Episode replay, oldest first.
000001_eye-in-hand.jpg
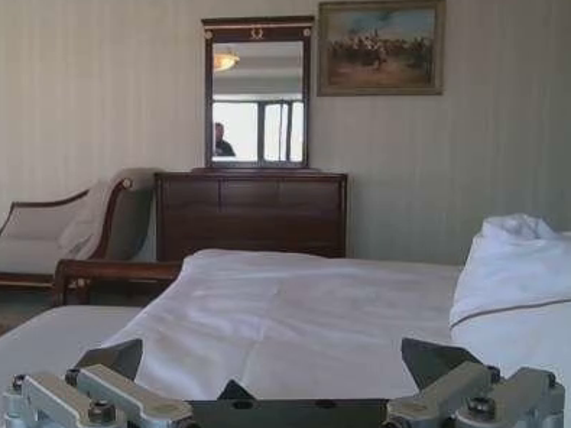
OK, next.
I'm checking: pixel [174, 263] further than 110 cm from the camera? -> yes
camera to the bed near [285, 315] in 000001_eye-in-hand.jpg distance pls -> The depth is 115 cm.
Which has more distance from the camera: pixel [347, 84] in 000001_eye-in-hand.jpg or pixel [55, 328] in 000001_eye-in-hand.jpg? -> Pixel [347, 84] in 000001_eye-in-hand.jpg is the more distant one.
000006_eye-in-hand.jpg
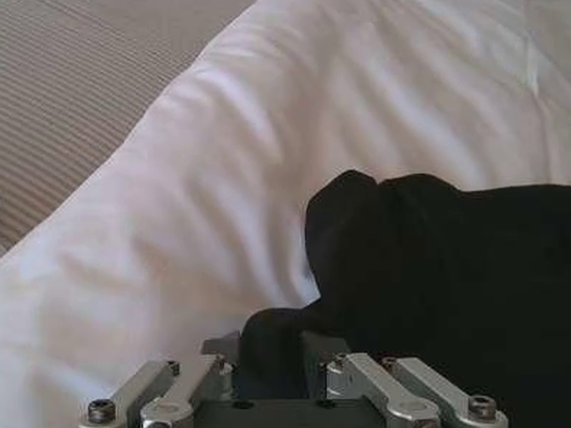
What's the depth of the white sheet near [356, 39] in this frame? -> About 56 cm from the camera.
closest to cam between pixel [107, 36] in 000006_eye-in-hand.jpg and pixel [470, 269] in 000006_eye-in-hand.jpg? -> Pixel [470, 269] in 000006_eye-in-hand.jpg is nearer.
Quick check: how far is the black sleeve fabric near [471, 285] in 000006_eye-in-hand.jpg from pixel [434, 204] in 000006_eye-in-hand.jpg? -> They're about 6 cm apart.
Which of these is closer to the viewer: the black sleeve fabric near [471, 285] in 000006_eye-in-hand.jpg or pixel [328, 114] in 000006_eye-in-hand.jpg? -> It looks like the black sleeve fabric near [471, 285] in 000006_eye-in-hand.jpg is nearer.
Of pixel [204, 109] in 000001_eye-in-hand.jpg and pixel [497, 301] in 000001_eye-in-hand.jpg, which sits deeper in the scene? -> That would be pixel [204, 109] in 000001_eye-in-hand.jpg.
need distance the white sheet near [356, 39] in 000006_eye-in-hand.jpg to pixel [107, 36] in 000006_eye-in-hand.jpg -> That's roughly 34 cm.
